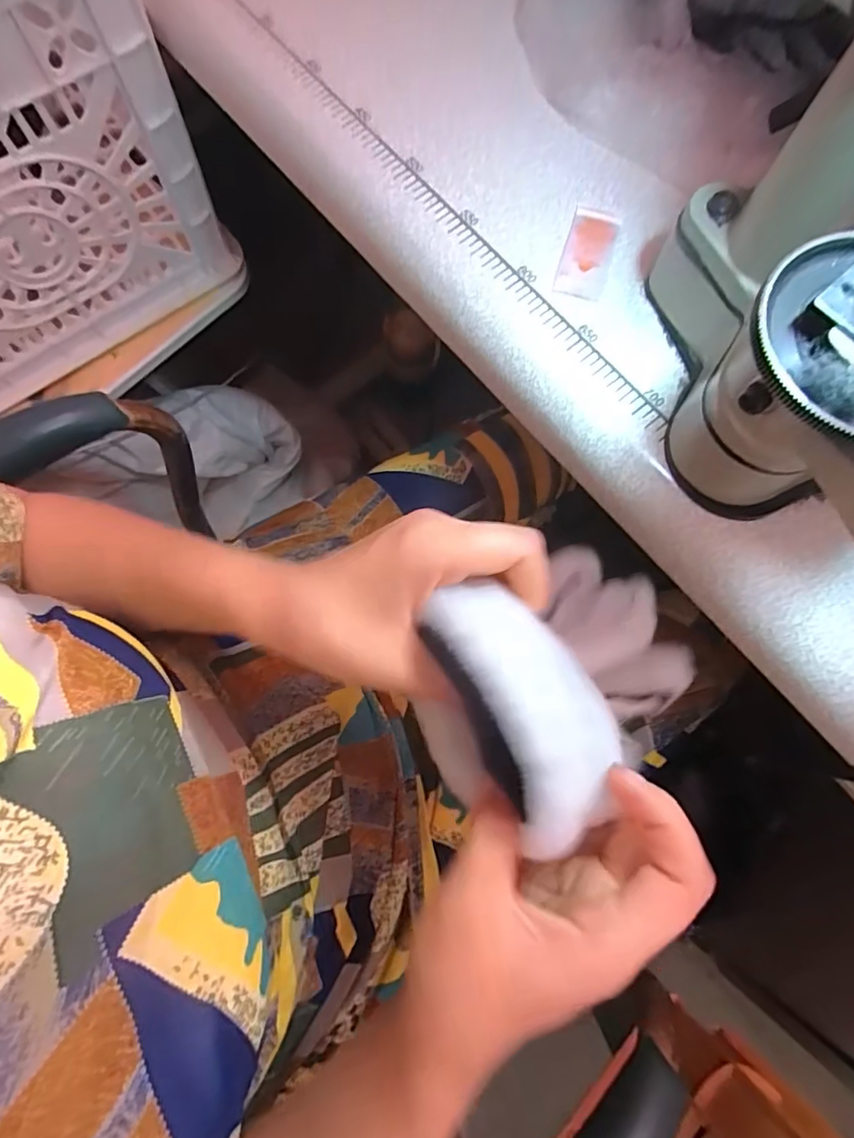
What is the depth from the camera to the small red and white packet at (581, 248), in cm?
30.4
